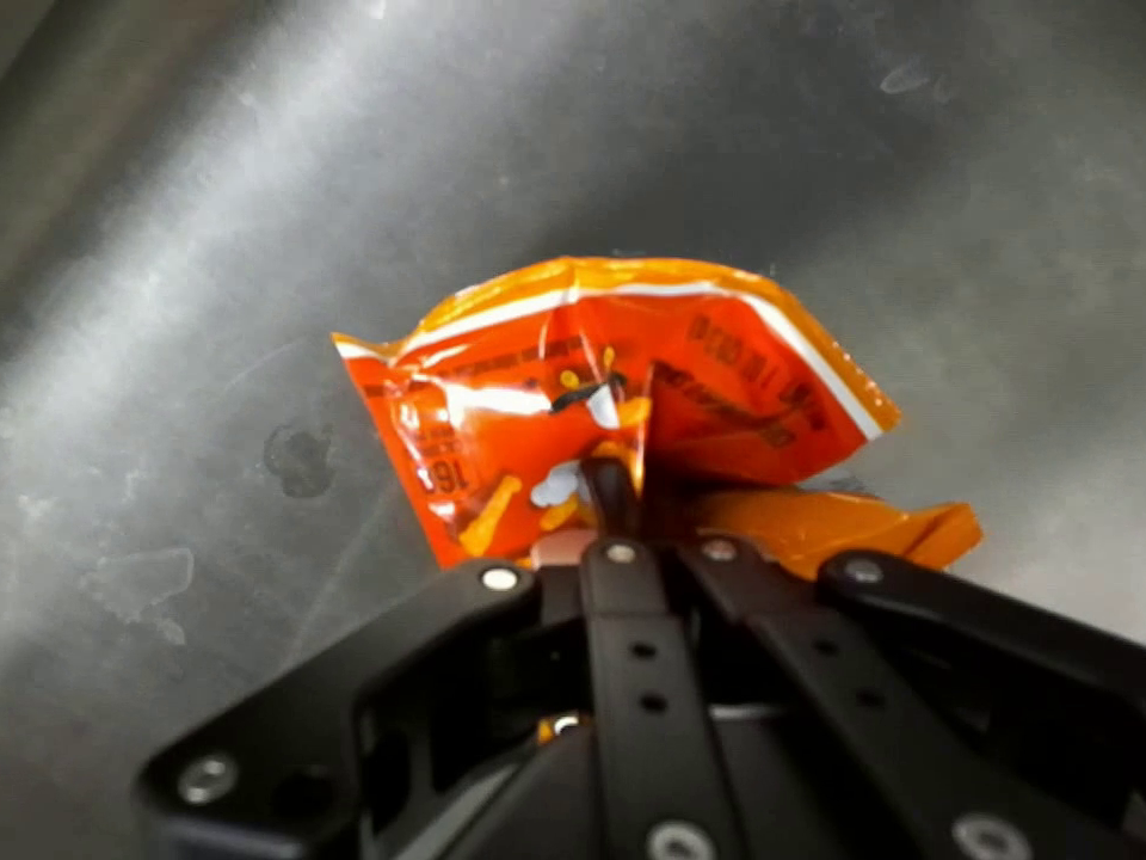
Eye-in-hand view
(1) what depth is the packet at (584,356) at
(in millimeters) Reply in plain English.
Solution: From the viewpoint of this photo, the packet at (584,356) is 149 mm away.
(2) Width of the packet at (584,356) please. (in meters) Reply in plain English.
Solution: The span of the packet at (584,356) from edge to edge is 0.039 m.
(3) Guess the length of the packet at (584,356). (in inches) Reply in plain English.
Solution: At its longest, the packet at (584,356) measures roughly 3.2 in.
